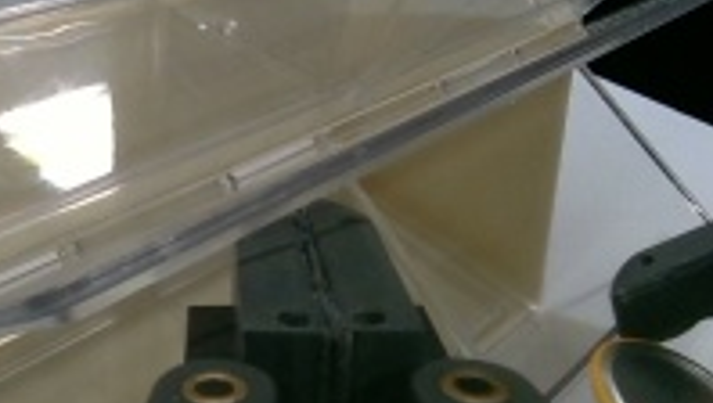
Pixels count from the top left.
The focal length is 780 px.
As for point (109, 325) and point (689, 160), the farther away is point (689, 160).
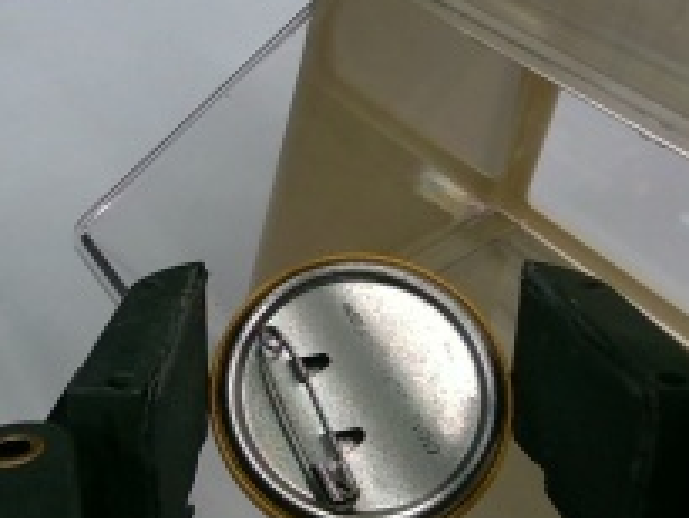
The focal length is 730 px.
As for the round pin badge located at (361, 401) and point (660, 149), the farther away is point (660, 149).
